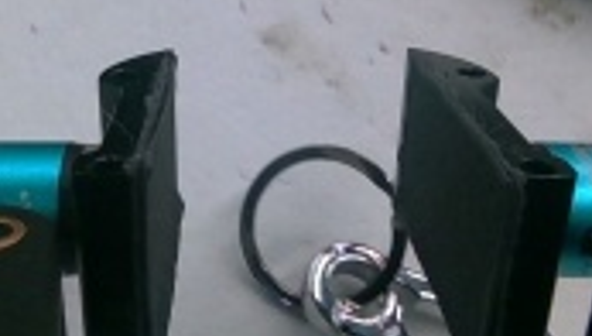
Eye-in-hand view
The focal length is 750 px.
The spot at pixel x=364, y=32 is at a depth of 0.184 meters.
Relative to the camera, the spot at pixel x=100, y=231 sits at a depth of 0.078 meters.
The camera sees the spot at pixel x=254, y=1 at a depth of 0.183 meters.
Of the spot at pixel x=25, y=132 and the spot at pixel x=135, y=200, the one nearer the lens is the spot at pixel x=135, y=200.
The spot at pixel x=528, y=8 appears at a camera distance of 0.201 meters.
